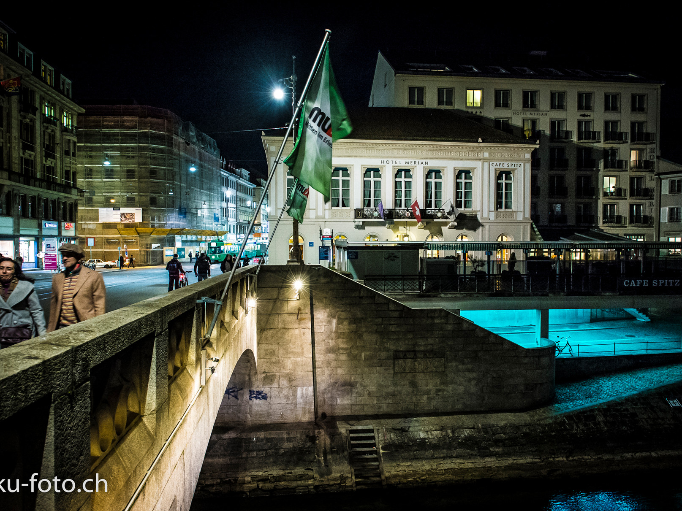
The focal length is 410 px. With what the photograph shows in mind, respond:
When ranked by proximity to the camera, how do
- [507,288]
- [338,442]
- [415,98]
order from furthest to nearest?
[415,98] → [507,288] → [338,442]

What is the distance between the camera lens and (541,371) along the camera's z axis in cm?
1551

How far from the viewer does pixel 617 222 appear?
4044 cm

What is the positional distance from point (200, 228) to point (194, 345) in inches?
2340

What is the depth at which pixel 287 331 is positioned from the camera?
585 inches

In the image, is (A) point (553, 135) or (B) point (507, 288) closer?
(B) point (507, 288)

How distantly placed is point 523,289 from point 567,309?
5.39 metres

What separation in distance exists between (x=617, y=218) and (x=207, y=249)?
52.2 metres

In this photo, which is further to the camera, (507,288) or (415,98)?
(415,98)

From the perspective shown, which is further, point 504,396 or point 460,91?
point 460,91

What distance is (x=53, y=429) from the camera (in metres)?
2.12

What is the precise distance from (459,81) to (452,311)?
90.4 ft

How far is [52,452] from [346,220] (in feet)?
91.0

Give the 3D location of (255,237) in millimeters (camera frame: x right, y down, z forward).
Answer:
(-14112, -2998, 67361)

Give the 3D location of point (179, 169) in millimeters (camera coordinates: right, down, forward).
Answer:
(-20805, -11064, 52849)

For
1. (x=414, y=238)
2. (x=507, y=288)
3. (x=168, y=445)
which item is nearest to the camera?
(x=168, y=445)

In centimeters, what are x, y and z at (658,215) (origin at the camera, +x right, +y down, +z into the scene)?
(3178, -398, 4063)

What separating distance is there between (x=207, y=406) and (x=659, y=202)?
161ft

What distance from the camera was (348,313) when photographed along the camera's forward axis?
1494 centimetres

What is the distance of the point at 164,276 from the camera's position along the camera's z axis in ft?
93.9

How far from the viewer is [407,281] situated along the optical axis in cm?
1904

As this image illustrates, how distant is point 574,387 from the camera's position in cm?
1728

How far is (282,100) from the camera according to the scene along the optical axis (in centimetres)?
1516
